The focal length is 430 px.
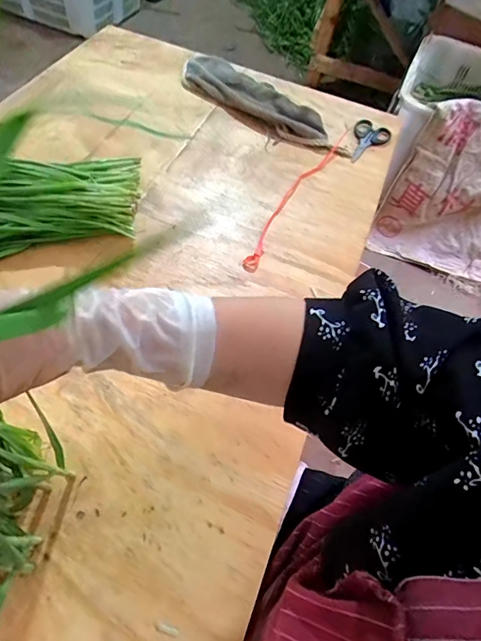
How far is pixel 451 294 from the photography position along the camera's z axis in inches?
53.05

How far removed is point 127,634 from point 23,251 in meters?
0.409

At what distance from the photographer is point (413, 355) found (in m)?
0.253

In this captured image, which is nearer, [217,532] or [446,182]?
[217,532]

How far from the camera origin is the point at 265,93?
732 millimetres

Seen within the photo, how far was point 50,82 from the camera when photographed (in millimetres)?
736

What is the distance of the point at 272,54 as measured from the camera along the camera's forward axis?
1.963m

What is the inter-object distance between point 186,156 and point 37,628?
1.942ft

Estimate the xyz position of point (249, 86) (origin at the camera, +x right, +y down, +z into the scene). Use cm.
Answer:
(1.5, -40.9, 74.9)

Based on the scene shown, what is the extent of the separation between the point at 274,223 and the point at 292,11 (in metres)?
2.115

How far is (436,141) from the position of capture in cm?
116.1

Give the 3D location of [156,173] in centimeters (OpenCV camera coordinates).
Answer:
(-12.4, -21.7, 63.3)

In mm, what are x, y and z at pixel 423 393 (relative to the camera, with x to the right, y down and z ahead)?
(101, 40, 239)

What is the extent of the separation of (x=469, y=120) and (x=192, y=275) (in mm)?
1019

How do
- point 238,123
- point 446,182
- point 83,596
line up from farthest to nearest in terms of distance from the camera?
point 446,182
point 238,123
point 83,596

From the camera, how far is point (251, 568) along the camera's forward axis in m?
0.371

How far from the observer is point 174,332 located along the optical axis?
0.752 ft

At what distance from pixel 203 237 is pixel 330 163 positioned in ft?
0.884

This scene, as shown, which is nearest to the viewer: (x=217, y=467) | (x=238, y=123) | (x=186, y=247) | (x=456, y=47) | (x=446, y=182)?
(x=217, y=467)

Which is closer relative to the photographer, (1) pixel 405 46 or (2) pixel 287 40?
(1) pixel 405 46

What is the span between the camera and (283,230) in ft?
1.966

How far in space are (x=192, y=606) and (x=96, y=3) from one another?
2.140 meters

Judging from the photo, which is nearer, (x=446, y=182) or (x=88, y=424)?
(x=88, y=424)
